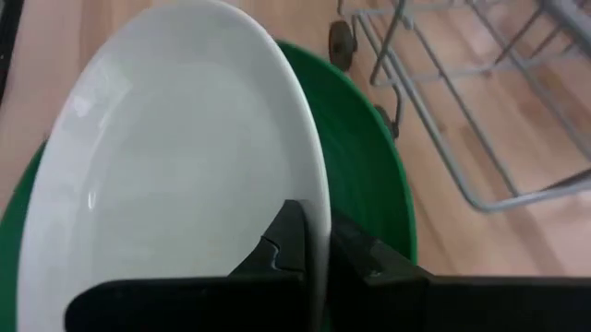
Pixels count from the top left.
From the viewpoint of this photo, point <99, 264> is 15.8 centimetres away.
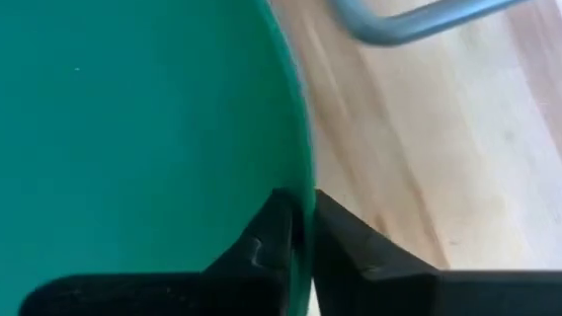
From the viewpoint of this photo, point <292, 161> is 10.4 centimetres away.
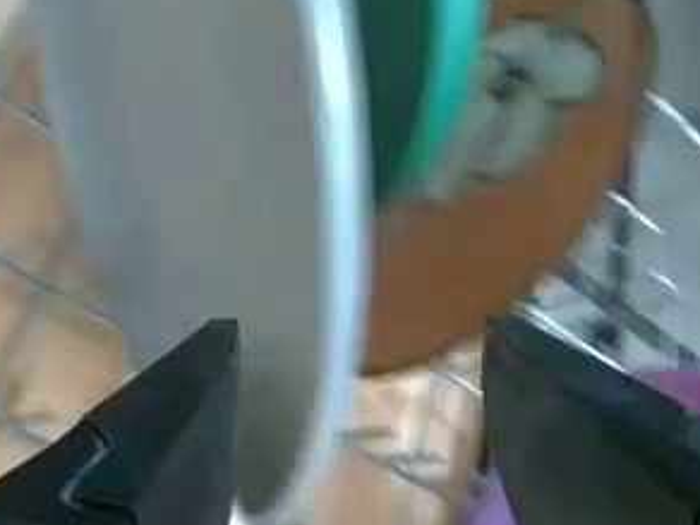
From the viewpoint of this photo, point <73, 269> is 37.9 centimetres away.
